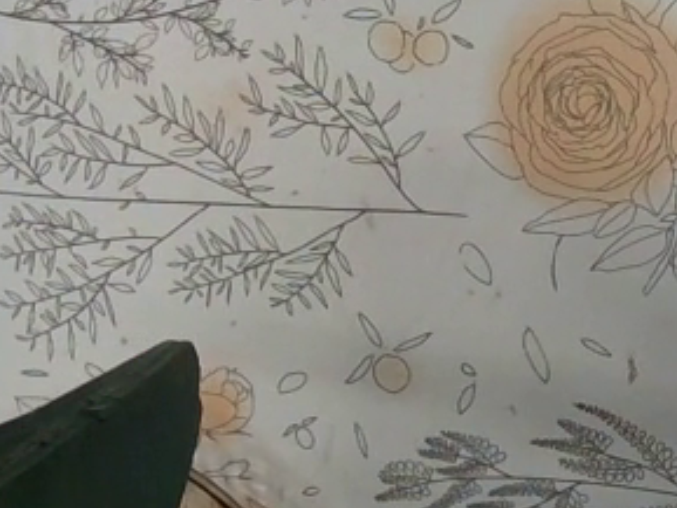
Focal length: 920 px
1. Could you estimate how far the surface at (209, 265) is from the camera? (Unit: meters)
0.232 meters
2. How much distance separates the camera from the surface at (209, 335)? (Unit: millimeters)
234 millimeters
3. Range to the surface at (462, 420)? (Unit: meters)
0.212 meters
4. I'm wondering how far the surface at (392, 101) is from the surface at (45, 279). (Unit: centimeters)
10.5 centimeters
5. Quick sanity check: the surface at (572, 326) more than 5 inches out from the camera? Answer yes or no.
yes
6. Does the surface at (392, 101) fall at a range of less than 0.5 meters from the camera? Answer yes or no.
yes
